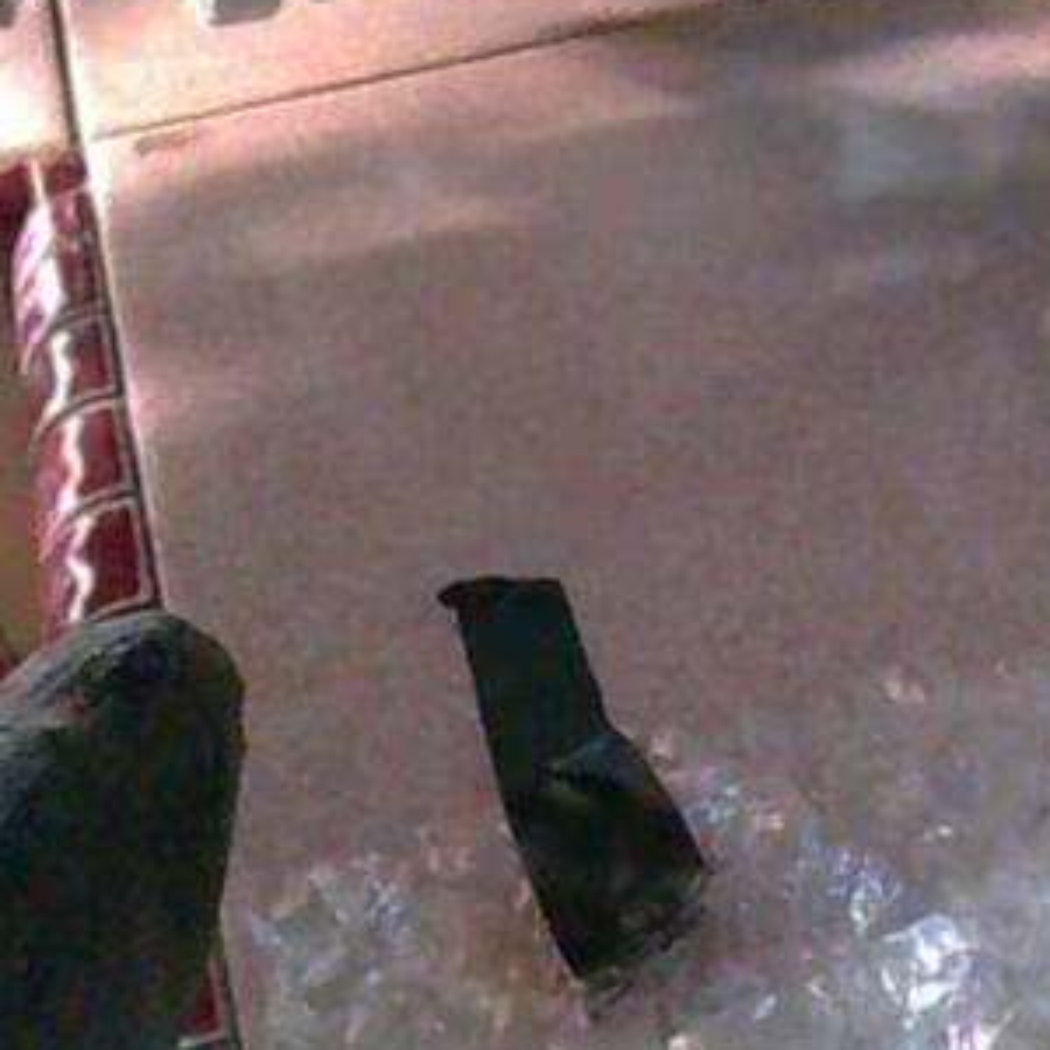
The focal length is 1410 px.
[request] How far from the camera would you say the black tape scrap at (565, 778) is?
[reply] 15.2 cm.
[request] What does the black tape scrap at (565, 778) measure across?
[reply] 1.6 cm.
